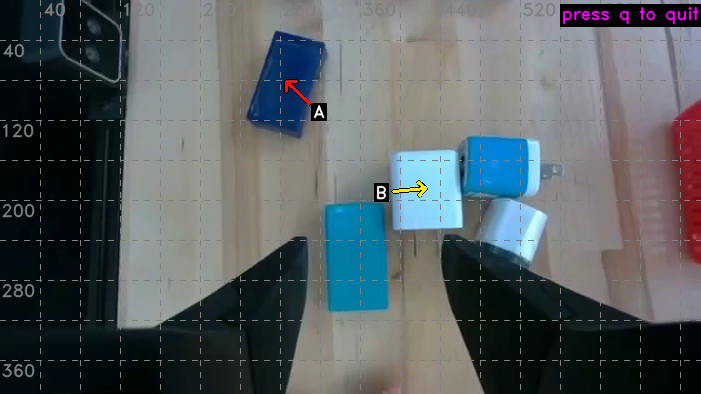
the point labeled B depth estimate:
7.9 inches.
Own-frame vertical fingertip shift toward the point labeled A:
Up.
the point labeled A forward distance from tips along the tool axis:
5.5 inches.
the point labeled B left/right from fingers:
Right by 1.3 inches.
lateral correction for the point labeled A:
Left.
